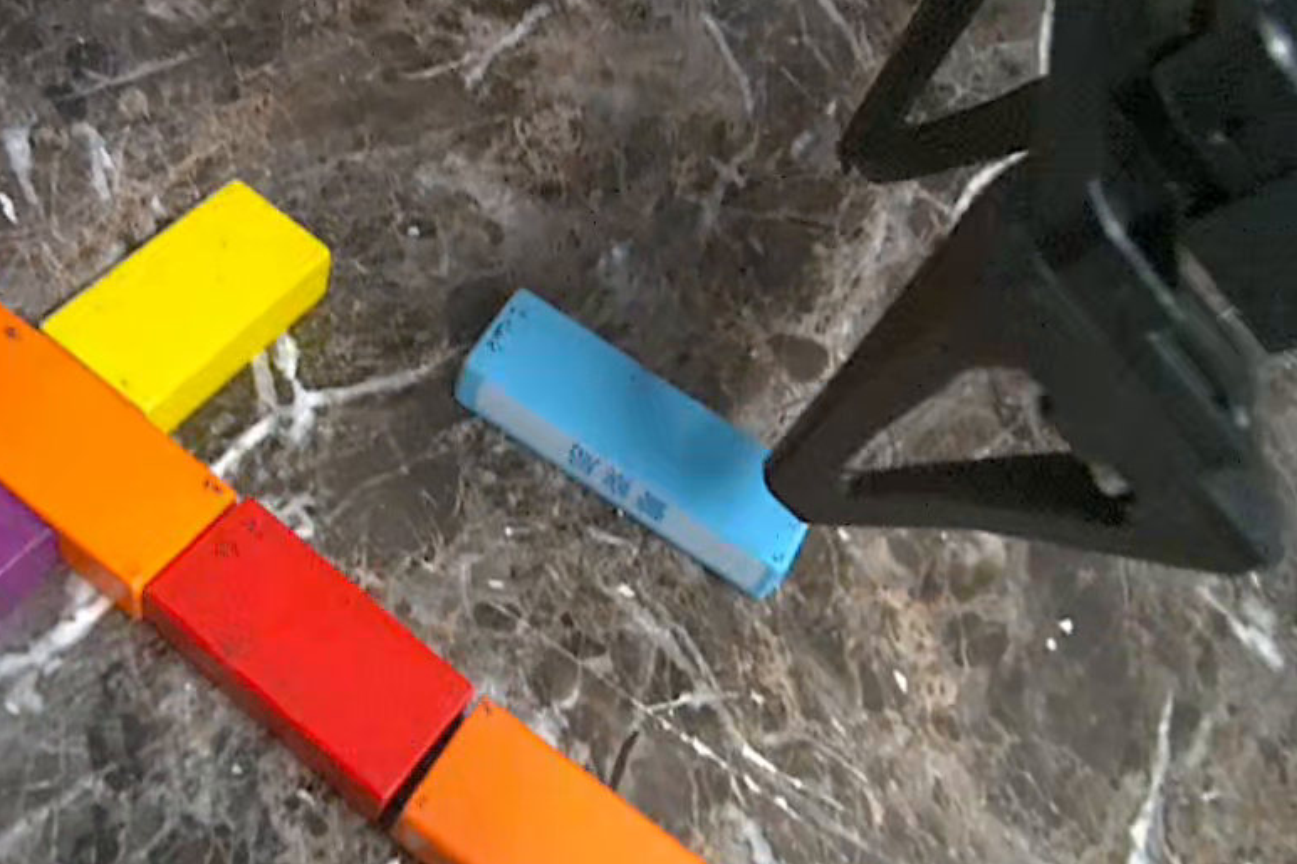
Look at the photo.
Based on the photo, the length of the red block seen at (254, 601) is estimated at 6.0 cm.
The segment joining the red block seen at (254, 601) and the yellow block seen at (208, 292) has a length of 7.2 cm.
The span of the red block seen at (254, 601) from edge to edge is 3.0 cm.
